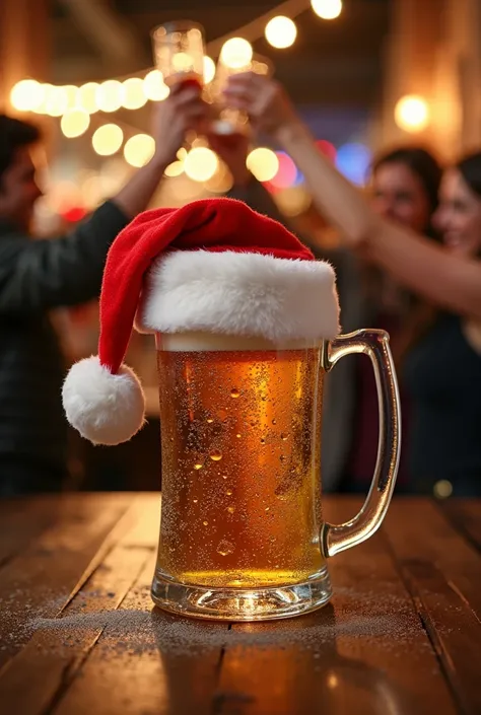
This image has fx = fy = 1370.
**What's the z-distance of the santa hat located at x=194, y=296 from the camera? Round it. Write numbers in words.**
Seventy centimetres

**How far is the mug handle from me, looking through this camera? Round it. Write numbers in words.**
Seventy-five centimetres

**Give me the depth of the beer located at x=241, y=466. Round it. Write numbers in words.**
Seventy-one centimetres

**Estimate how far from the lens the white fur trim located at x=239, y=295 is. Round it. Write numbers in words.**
Sixty-nine centimetres

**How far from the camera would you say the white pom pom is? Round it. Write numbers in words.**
Seventy-two centimetres

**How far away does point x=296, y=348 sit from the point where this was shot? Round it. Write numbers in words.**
Seventy-two centimetres

